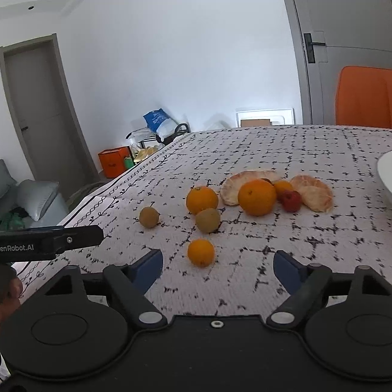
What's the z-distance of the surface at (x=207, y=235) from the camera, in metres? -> 0.240 meters
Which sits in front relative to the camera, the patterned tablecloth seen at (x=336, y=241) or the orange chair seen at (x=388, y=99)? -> The patterned tablecloth
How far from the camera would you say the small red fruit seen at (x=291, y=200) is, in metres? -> 0.227 meters
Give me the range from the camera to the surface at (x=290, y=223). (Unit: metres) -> 0.220 meters
